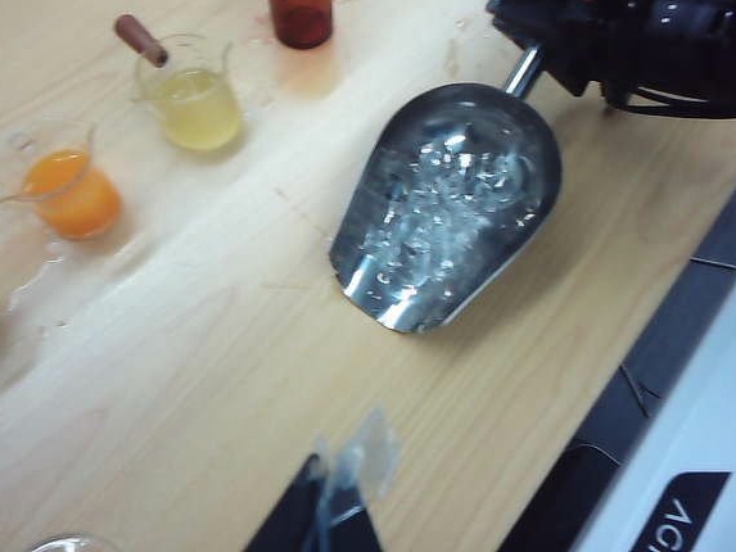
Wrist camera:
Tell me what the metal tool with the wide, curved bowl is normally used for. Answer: It is normally used for scooping up and transferring loose items such as ice or dry goods.
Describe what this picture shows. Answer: A metal scoop holding clear, ice-like pieces is above a light wooden surface, near glass containers of orange and pale yellow liquid and part of a reddish-brown container.
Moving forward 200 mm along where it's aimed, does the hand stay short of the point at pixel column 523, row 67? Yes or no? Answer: yes
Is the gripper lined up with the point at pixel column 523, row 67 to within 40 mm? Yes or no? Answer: no
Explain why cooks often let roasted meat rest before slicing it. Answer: Resting helps the meat hold on to more of its juices when it is cut.
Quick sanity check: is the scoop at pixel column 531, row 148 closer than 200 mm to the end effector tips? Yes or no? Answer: no
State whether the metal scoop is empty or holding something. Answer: Holding something
